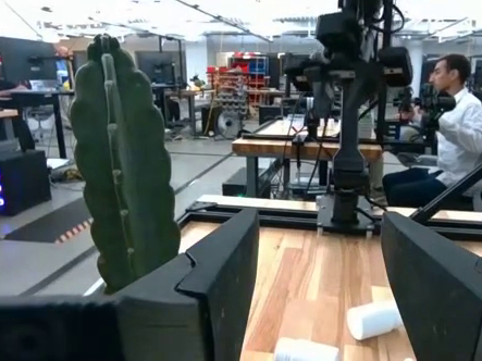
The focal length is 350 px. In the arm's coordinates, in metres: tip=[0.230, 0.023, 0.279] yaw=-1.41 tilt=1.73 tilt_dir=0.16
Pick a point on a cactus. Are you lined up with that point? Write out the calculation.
Cactus: at (122, 156)
Spot straight below the gripper: below the picture
Error right in the picture ≈ -0.136 m
Error up in the picture ≈ 0.151 m
Picture right, in the arm's axes = (cos(yaw), sin(yaw)) = (cos(-1.41), sin(-1.41)) = (0.160, -0.987)
Picture up, in the arm's axes = (-sin(yaw), cos(yaw)) = (0.987, 0.160)
Move = error right × picture right + error up × picture up = -0.136 × (0.160, -0.987) + 0.151 × (0.987, 0.160) = (0.127, 0.158) m
Target = tip + move = (0.230, 0.023) + (0.127, 0.158) = (0.357, 0.181) m
Distance to move = √(0.127² + 0.158²) = 0.203 m
Lined up (within 0.02 m)? 0.203 ≥ 0.02, so no
